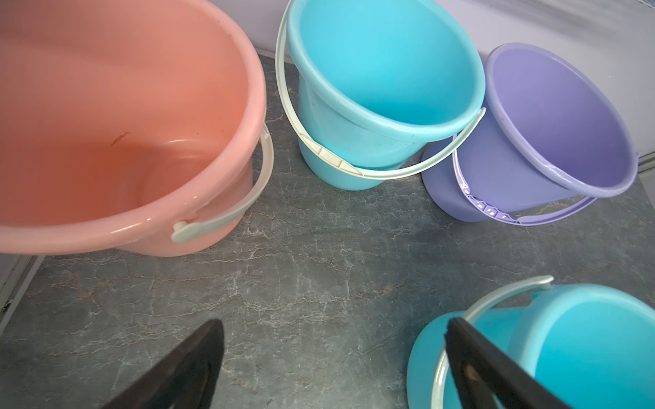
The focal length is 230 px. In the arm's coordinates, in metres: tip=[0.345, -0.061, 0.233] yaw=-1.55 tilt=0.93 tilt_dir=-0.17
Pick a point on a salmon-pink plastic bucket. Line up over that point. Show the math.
Salmon-pink plastic bucket: pixel (106, 106)
Where the gripper would land: (285, 320)
Gap right in the image ≈ -0.211 m
Gap up in the image ≈ 0.194 m
Image right, in the arm's axes = (cos(yaw), sin(yaw)) = (cos(-1.55), sin(-1.55)) = (0.021, -1.000)
Image up, in the arm's axes = (-sin(yaw), cos(yaw)) = (1.000, 0.021)
Move = gap right × image right + gap up × image up = -0.211 × (0.021, -1.000) + 0.194 × (1.000, 0.021) = (0.190, 0.215) m
Goal = tip + move = (0.345, -0.061) + (0.190, 0.215) = (0.535, 0.154) m
Length of the move = √(0.190² + 0.215²) = 0.287 m
Lined up already (within 0.02 m)? 0.287 ≥ 0.02, so no
